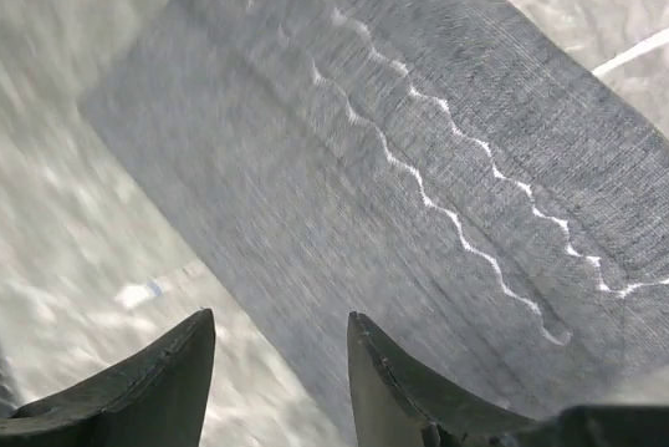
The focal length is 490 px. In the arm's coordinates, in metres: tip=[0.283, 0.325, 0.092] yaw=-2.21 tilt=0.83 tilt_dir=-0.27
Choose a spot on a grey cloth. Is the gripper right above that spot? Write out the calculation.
Grey cloth: pixel (364, 141)
Where the gripper would land: (350, 285)
Offset right in the image: about 0.006 m
Offset up in the image: about 0.063 m
Image right, in the arm's axes = (cos(yaw), sin(yaw)) = (cos(-2.21), sin(-2.21)) = (-0.597, -0.803)
Image up, in the arm's axes = (-sin(yaw), cos(yaw)) = (0.803, -0.597)
Move = offset right * image right + offset up * image up = 0.006 * (-0.597, -0.803) + 0.063 * (0.803, -0.597) = (0.047, -0.042) m
Target = tip + move = (0.283, 0.325) + (0.047, -0.042) = (0.330, 0.283) m
Distance to move = sqrt(0.047^2 + (-0.042)^2) = 0.063 m
Lined up (within 0.02 m)? 0.063 >= 0.02, so no
